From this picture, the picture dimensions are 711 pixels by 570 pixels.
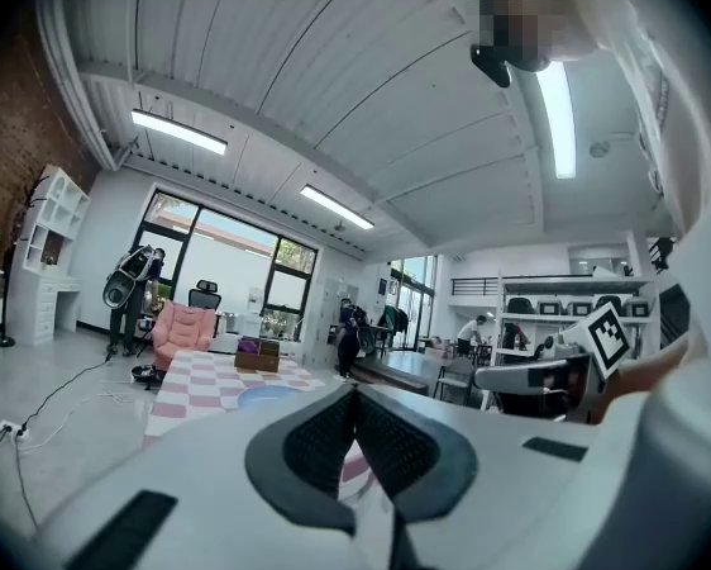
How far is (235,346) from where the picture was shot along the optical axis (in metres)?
3.01

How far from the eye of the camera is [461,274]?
19.160ft

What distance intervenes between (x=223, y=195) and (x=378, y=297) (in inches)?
175.00

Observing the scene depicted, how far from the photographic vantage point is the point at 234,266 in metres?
3.41

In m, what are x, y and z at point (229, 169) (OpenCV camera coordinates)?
(-1.930, -1.805, 2.388)

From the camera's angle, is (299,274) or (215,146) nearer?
(215,146)

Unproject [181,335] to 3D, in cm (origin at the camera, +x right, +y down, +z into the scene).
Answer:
(-200.6, 56.2, 170.7)

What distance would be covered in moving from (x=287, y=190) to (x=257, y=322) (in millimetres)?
2294

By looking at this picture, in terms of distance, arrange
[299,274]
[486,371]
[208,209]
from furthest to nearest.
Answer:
[299,274], [208,209], [486,371]

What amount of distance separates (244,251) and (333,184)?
89.32 inches

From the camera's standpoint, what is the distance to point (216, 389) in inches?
18.77

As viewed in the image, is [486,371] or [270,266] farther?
[270,266]

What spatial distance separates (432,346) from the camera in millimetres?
6528

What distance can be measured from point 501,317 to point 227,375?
8.940 ft

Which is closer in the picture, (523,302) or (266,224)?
(523,302)

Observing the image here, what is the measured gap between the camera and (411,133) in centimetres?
160.3

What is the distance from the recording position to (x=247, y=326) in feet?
9.70

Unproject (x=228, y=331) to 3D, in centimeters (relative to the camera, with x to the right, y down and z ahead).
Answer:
(-248.7, 89.1, 327.2)

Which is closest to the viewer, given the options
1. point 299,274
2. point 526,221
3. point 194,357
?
point 194,357

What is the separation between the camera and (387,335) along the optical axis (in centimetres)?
549.0

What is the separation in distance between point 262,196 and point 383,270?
3664 mm

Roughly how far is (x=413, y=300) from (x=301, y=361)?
3.85 m

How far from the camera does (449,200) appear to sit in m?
2.48
